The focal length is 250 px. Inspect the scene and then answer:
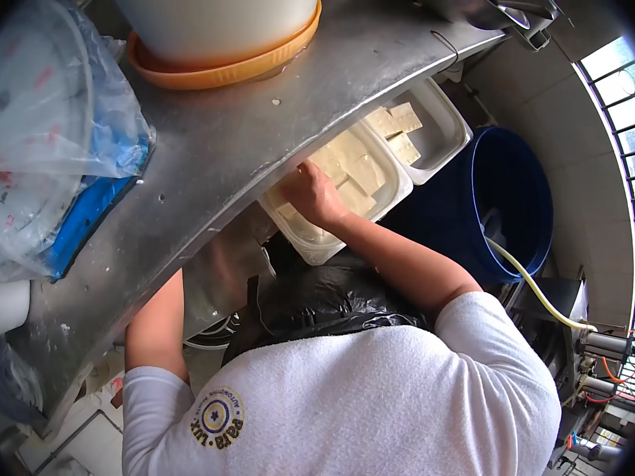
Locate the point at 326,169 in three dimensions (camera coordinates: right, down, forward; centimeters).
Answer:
(1.9, -14.8, 51.5)

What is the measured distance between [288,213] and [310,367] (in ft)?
1.15

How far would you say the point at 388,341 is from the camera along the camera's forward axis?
0.710ft

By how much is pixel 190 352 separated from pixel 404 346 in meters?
1.59

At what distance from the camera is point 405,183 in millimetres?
517

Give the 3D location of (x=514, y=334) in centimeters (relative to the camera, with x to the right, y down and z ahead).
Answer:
(22.9, 10.9, 19.6)

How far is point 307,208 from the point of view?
0.43 meters

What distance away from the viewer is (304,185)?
424 mm

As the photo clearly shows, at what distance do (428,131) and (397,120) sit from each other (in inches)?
4.63

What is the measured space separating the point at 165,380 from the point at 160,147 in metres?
0.27

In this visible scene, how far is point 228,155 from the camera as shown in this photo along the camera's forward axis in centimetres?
12.5

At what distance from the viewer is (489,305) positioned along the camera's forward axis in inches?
10.19

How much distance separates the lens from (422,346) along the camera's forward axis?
7.94 inches

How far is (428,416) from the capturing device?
135mm

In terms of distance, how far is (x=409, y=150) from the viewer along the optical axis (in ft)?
1.89

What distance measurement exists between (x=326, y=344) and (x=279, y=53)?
0.821ft

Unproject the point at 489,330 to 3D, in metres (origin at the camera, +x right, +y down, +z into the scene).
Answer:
(0.194, 0.102, 0.210)

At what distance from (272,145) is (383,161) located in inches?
17.76
